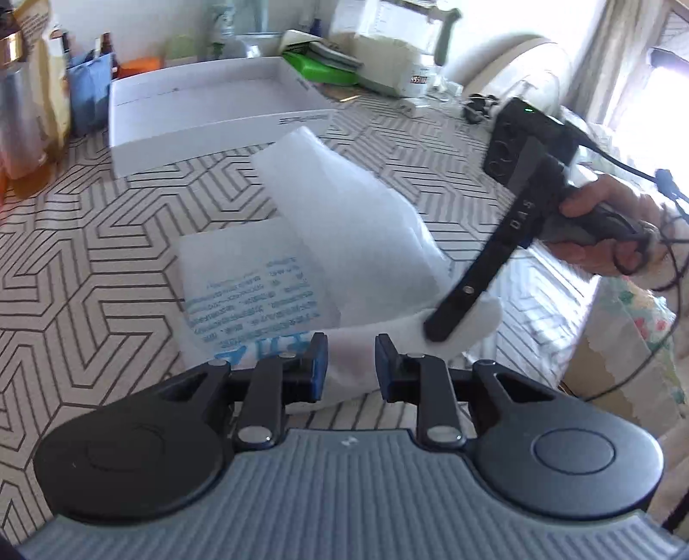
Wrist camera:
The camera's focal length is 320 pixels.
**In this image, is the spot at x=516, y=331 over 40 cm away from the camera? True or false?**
false

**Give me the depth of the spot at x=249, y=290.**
around 22.4 cm

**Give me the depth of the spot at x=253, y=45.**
around 42.7 cm

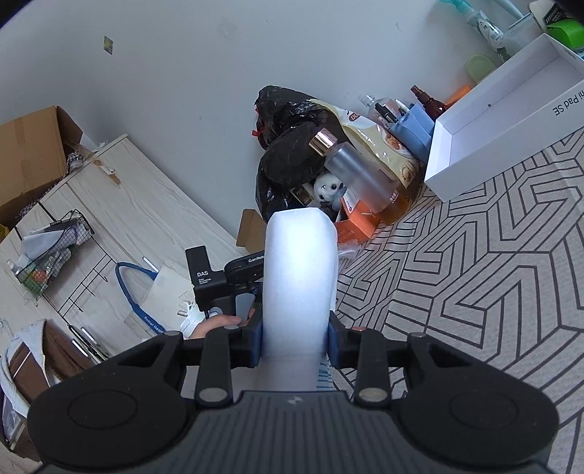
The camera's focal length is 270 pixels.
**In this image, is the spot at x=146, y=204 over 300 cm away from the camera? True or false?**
false

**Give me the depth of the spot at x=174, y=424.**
around 4.5 cm

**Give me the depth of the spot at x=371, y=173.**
around 40.1 cm

